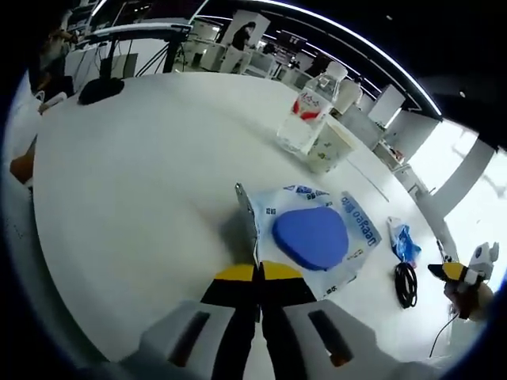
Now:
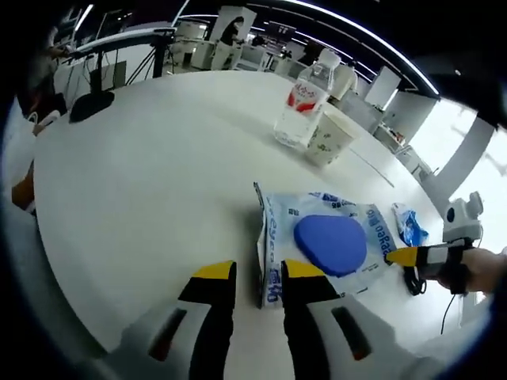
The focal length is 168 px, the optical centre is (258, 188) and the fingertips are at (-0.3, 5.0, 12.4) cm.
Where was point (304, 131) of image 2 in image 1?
[306, 139]
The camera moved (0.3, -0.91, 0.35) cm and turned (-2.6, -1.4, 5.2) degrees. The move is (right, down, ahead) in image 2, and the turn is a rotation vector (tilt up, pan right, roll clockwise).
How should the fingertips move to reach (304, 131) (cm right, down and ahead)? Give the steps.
Same point in image 1: (306, 139)
Lens distortion: small
Corrected for the turn = (306, 139) rotated by (2.6, 1.4, -5.2) degrees = (306, 126)
Disparity in y = 126 - 131 = -5 px, too small to triangulate
Estimated depth ~ 25.7 cm
Right of the camera ~ 7.5 cm
Down from the camera ~ -9.3 cm
From the fingertips = (right, down, depth) - fingertips = (7.5, -9.3, 25.7) - (-0.3, 5.0, 12.4) = (7.8, -14.3, 13.3) cm
Between the fingers? no
